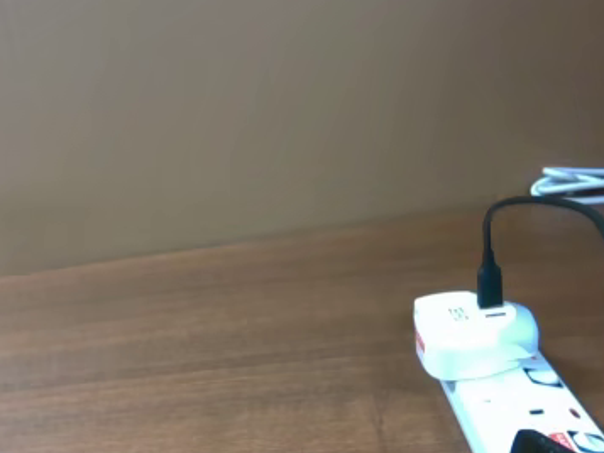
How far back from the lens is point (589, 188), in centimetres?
About 62 centimetres

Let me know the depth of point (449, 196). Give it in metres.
About 0.64 metres

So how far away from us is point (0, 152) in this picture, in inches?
About 22 inches

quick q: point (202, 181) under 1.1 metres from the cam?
Yep

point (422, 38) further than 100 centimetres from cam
Nope

